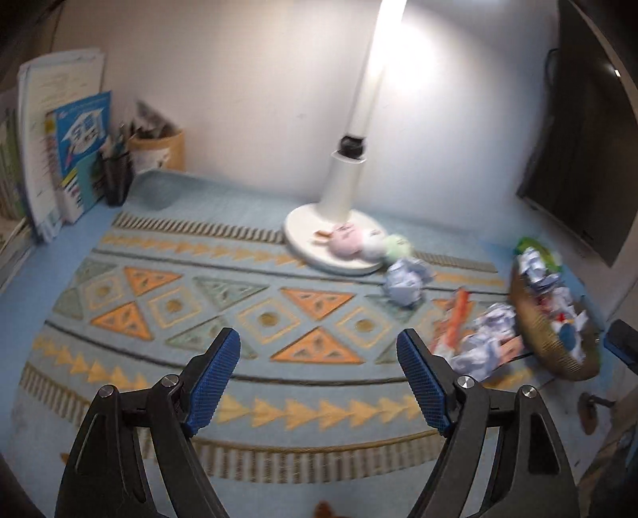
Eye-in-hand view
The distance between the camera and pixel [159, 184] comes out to 305 mm.
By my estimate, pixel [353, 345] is 231 mm from the camera.
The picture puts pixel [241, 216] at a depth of 359 mm.
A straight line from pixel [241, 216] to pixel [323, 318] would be 209 mm long.
